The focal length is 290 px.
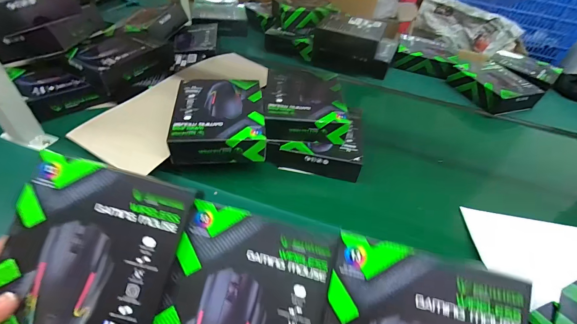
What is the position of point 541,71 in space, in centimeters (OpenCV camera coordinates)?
(73.2, -26.1, 83.6)

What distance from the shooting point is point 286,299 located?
0.900 feet

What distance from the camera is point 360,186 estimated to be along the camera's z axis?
1.128m

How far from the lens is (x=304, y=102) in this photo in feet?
1.825

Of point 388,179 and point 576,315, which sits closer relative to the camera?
point 576,315

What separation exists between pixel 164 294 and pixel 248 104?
1.141ft

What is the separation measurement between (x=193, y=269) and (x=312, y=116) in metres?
0.338

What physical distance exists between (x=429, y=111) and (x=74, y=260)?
3.217ft

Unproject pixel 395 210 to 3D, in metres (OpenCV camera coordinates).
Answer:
(0.398, 0.181, 1.078)

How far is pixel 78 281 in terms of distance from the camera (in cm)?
27.3

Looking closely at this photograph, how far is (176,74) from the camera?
0.677m

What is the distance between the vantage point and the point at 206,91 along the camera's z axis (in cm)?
54.9

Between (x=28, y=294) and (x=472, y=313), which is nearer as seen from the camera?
(x=472, y=313)

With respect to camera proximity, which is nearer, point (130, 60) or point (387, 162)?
point (130, 60)

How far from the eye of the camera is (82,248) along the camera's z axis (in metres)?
0.279

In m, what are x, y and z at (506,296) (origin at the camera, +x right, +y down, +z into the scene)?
(0.179, 0.110, 0.236)

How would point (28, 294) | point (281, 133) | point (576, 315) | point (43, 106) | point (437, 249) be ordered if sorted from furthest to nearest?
point (437, 249), point (43, 106), point (281, 133), point (576, 315), point (28, 294)

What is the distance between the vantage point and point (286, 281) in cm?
28.0

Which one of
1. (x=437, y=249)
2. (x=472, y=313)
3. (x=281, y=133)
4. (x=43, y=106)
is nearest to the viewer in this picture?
(x=472, y=313)

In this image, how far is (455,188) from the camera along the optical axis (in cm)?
97.6

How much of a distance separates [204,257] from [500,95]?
0.805 meters

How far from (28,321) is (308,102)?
481 mm

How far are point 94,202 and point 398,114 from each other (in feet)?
3.098
